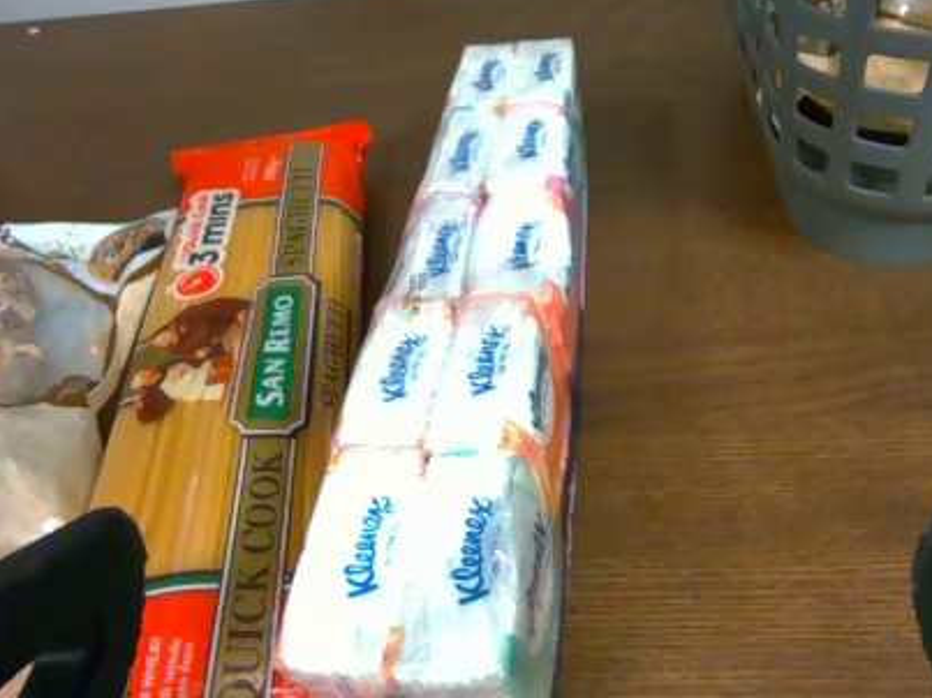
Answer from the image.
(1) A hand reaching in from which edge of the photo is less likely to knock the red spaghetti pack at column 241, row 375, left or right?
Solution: Right.
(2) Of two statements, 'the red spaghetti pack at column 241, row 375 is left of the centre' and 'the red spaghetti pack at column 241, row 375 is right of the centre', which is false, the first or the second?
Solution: The second.
